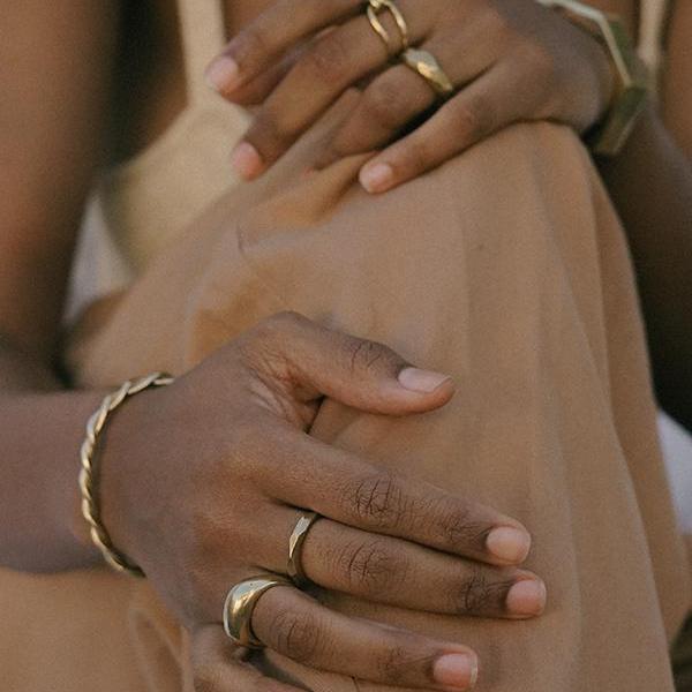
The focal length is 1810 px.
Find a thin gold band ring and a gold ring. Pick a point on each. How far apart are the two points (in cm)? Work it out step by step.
Thin gold band ring: pixel (298, 547), depth ≈ 50.9 cm
Gold ring: pixel (246, 607), depth ≈ 51.0 cm
Gap in the image plane ≈ 2.2 cm
Depth gap = 51.0 − 50.9 = 0.1 cm
Straight-line distance = √(gap in the image plane² + depth gap²) = √(2.2² + 0.1²) = 2.2 cm
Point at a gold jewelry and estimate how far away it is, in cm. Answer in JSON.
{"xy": [91, 469], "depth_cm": 57.0}
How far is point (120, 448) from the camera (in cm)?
56.3
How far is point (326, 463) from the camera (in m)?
0.507
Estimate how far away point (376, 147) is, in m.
0.587
